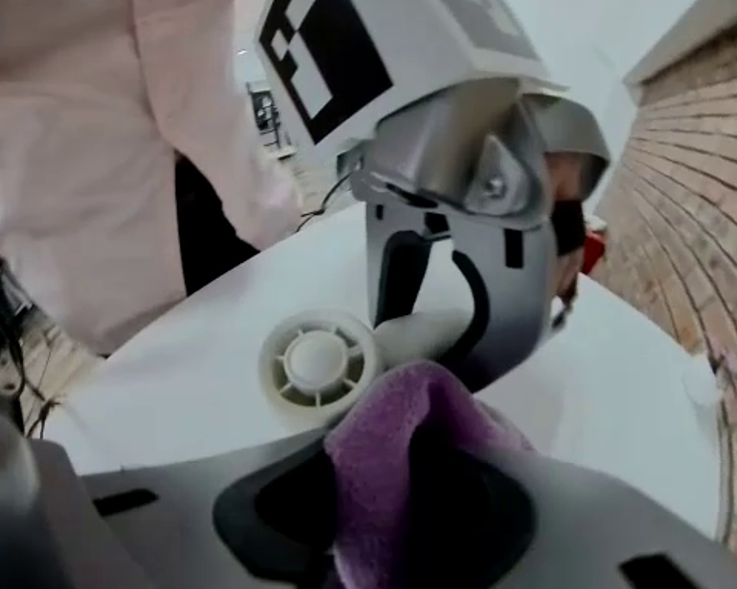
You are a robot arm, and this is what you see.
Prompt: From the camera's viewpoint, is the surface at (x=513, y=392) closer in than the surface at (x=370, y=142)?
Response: no

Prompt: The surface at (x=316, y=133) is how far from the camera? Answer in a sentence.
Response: The surface at (x=316, y=133) appears at a camera distance of 95 millimetres.

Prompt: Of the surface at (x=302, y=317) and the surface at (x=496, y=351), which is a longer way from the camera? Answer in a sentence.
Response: Of the surface at (x=302, y=317) and the surface at (x=496, y=351), the one with the larger depth is the surface at (x=302, y=317).

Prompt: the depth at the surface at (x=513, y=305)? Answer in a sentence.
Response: The surface at (x=513, y=305) is at a depth of 89 millimetres.

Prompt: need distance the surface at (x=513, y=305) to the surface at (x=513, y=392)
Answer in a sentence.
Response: The real-world distance between the surface at (x=513, y=305) and the surface at (x=513, y=392) is approximately 102 millimetres.

